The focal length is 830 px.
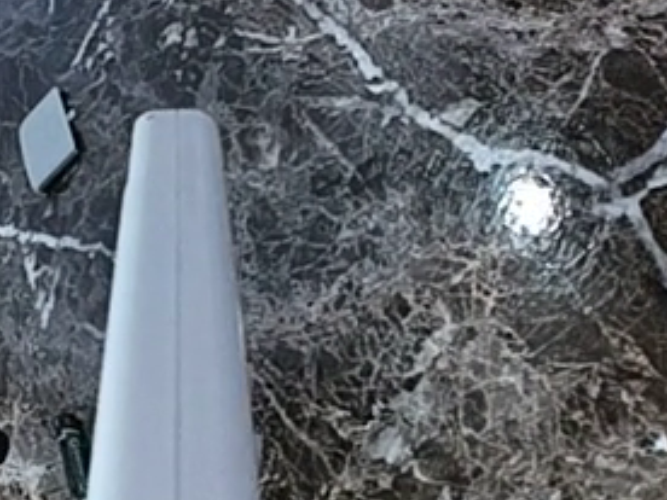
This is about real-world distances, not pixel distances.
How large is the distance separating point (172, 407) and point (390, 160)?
0.583 feet

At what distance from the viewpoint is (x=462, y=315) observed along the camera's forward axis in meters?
0.224

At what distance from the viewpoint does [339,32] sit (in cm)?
27.6

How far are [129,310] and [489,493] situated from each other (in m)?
0.139

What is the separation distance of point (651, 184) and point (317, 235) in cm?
10.8

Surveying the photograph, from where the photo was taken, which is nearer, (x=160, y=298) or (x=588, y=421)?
(x=160, y=298)

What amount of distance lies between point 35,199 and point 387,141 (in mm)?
210

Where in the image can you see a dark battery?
[68, 457]

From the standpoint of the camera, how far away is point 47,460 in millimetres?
331

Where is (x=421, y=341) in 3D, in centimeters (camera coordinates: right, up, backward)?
(2.5, -2.6, -23.0)

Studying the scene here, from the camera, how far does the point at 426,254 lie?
0.236 metres

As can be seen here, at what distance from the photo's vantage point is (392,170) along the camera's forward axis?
0.821ft

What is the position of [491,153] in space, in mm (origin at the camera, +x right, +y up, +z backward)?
(44, 26, -228)

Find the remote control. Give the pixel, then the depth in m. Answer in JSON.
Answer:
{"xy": [177, 385], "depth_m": 0.084}

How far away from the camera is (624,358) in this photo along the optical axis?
192mm

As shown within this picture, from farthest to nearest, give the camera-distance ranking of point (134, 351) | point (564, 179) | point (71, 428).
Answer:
point (71, 428) → point (564, 179) → point (134, 351)

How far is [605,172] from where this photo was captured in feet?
0.673

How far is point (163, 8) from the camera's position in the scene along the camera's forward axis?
34.9 cm

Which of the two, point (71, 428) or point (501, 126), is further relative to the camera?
point (71, 428)
